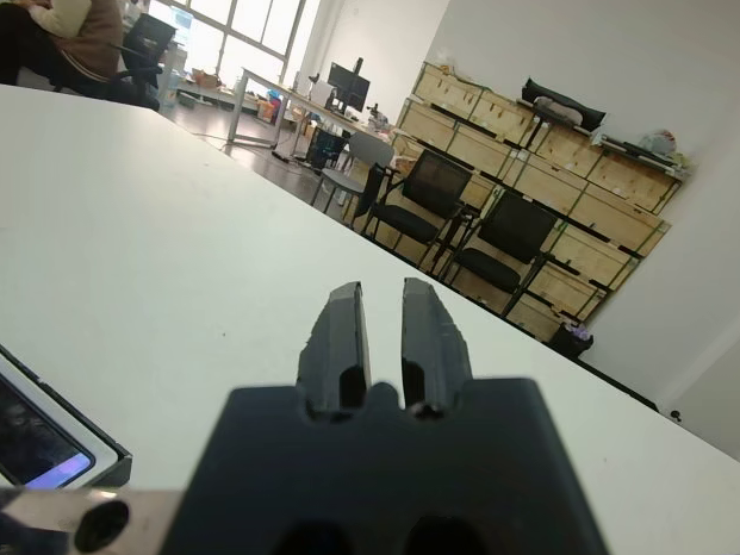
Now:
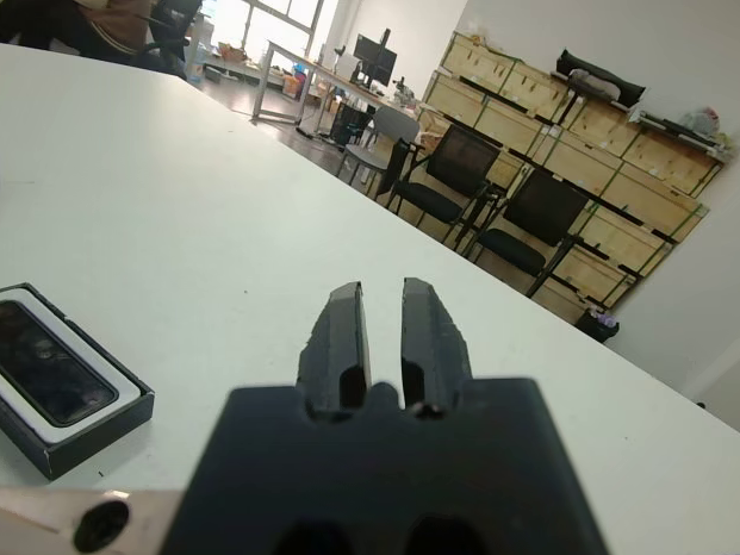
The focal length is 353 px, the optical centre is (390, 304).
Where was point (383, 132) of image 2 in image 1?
[358, 157]
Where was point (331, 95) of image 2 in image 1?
[307, 120]
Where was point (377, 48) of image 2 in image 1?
[350, 76]
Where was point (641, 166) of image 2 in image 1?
[605, 186]
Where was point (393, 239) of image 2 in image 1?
[372, 269]
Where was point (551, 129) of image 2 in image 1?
[519, 152]
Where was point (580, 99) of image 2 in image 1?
[546, 124]
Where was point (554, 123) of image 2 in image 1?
[522, 147]
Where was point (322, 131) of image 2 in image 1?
[298, 155]
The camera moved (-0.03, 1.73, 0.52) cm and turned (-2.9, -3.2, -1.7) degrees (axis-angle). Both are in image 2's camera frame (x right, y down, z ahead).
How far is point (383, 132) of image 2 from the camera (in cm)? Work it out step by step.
In image 1: (358, 157)
Lens distortion: small
With the camera's turn undone = (358, 157) rotated by (2.9, 3.2, 1.7) degrees = (382, 135)
Parallax in y = 135 - 132 = 3 px, too small to triangulate
Depth ≈ 277.8 cm
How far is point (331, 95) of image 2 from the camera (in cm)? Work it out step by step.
In image 1: (307, 120)
Lens distortion: small
With the camera's turn undone = (307, 120) rotated by (2.9, 3.2, 1.7) degrees = (331, 97)
Parallax in y = 97 - 95 = 2 px, too small to triangulate
Depth ≈ 430.4 cm
